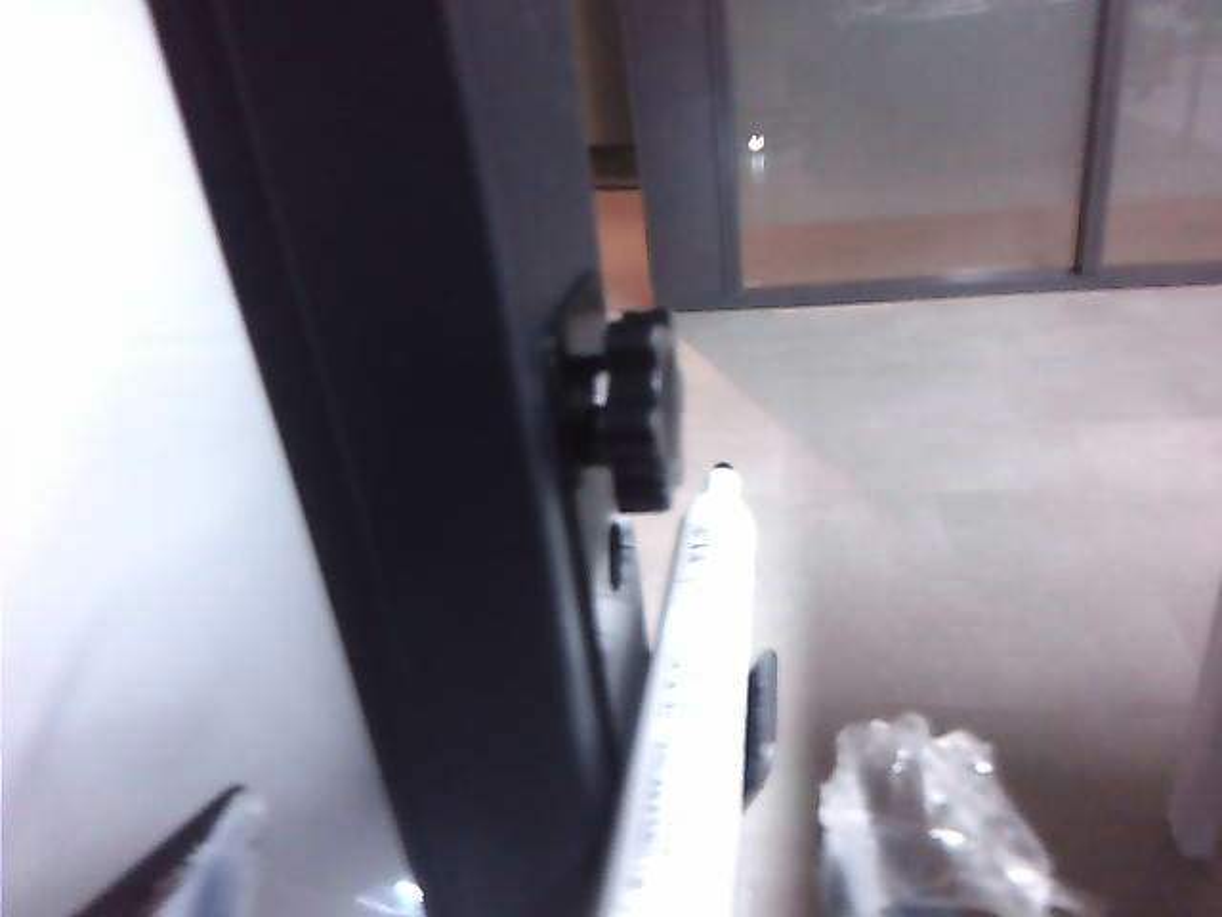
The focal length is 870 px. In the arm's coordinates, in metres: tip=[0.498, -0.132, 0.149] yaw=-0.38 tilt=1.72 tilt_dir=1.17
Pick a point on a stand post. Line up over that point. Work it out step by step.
Stand post: at (442, 478)
Spot straight below the gripper: (540, 793)
Offset right in the image ≈ -0.006 m
Offset up in the image ≈ 0.006 m
Image right, in the arm's axes = (cos(yaw), sin(yaw)) = (cos(-0.38), sin(-0.38)) = (0.929, -0.371)
Image up, in the arm's axes = (-sin(yaw), cos(yaw)) = (0.371, 0.929)
Move = offset right · image right + offset up · image up = -0.006 · (0.929, -0.371) + 0.006 · (0.371, 0.929) = (-0.003, 0.008) m
Target = tip + move = (0.498, -0.132) + (-0.003, 0.008) = (0.495, -0.124) m
Distance to move = √((-0.003)² + 0.008²) = 0.009 m
Lined up to begin with (within 0.02 m)? 0.009 < 0.02, so yes
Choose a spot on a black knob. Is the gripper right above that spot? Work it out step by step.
Black knob: at (623, 405)
Spot straight below the gripper: (540, 793)
Offset right in the image ≈ 0.014 m
Offset up in the image ≈ 0.012 m
Image right, in the arm's axes = (cos(yaw), sin(yaw)) = (cos(-0.38), sin(-0.38)) = (0.929, -0.371)
Image up, in the arm's axes = (-sin(yaw), cos(yaw)) = (0.371, 0.929)
Move = offset right · image right + offset up · image up = 0.014 · (0.929, -0.371) + 0.012 · (0.371, 0.929) = (0.017, 0.006) m
Target = tip + move = (0.498, -0.132) + (0.017, 0.006) = (0.515, -0.126) m
Distance to move = √(0.017² + 0.006²) = 0.018 m
Lined up (within 0.02 m)? 0.018 < 0.02, so yes
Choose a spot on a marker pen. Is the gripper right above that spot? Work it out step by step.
Marker pen: at (692, 688)
Spot straight below the gripper: (540, 793)
Offset right in the image ≈ 0.018 m
Offset up in the image ≈ 0.022 m
Image right, in the arm's axes = (cos(yaw), sin(yaw)) = (cos(-0.38), sin(-0.38)) = (0.929, -0.371)
Image up, in the arm's axes = (-sin(yaw), cos(yaw)) = (0.371, 0.929)
Move = offset right · image right + offset up · image up = 0.018 · (0.929, -0.371) + 0.022 · (0.371, 0.929) = (0.025, 0.014) m
Target = tip + move = (0.498, -0.132) + (0.025, 0.014) = (0.523, -0.118) m
Distance to move = √(0.025² + 0.014²) = 0.029 m
Lined up (within 0.02 m)? 0.029 ≥ 0.02, so no
